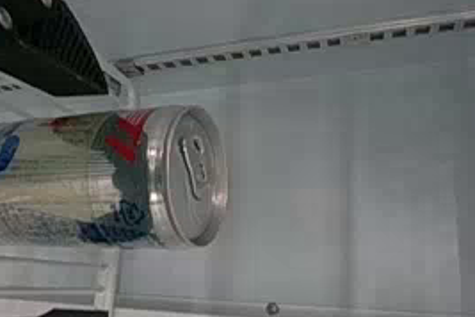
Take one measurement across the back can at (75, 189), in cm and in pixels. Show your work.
Actual span ≈ 4.7 cm
Opposite edges: (75, 116), (75, 244)
Span in pixels = 244 - 116 = 128 px
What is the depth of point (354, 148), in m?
0.284
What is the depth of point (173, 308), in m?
0.303
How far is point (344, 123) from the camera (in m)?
0.289
